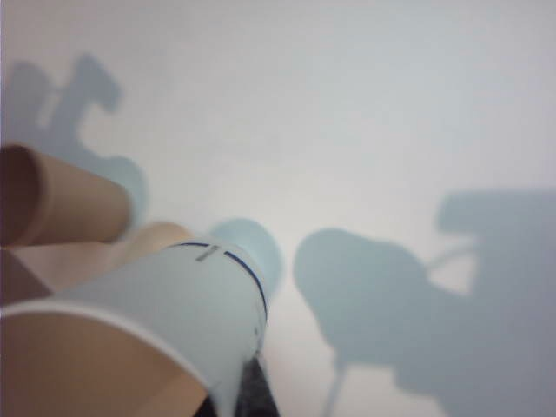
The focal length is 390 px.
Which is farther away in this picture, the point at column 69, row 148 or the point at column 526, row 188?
The point at column 69, row 148 is the farther one.

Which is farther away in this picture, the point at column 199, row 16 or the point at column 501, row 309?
The point at column 199, row 16 is the farther one.

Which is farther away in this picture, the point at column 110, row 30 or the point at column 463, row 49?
The point at column 110, row 30 is the farther one.

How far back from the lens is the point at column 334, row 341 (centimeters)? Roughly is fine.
Maybe 28 cm.

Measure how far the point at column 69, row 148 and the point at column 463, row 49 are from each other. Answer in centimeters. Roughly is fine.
I get 35 cm.

